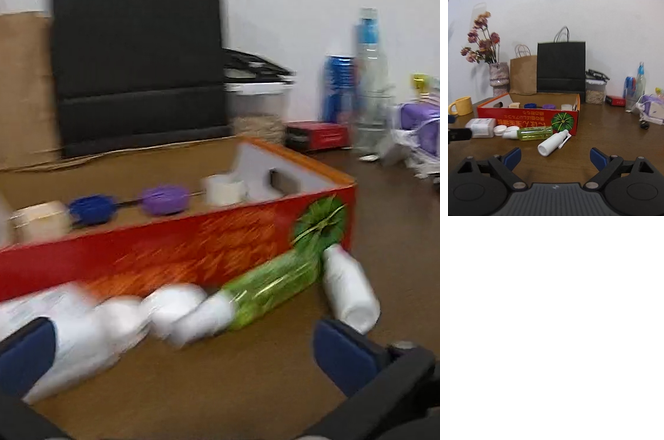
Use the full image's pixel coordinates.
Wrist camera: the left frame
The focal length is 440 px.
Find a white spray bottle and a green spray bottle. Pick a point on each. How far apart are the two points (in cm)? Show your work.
White spray bottle: pixel (351, 292), depth ≈ 28.4 cm
Green spray bottle: pixel (269, 286), depth ≈ 30.2 cm
Offset in the image plane ≈ 5.5 cm
Depth offset = 30.2 - 28.4 = 1.8 cm
Distance = √(offset in the image plane² + depth offset²) = √(5.5² + 1.8²) = 5.8 cm
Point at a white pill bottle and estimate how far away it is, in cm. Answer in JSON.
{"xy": [66, 327], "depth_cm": 23.6}
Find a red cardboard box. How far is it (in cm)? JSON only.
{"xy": [166, 256], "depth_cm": 31.4}
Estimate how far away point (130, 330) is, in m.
0.277
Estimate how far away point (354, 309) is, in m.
0.270
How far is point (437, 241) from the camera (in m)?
0.397
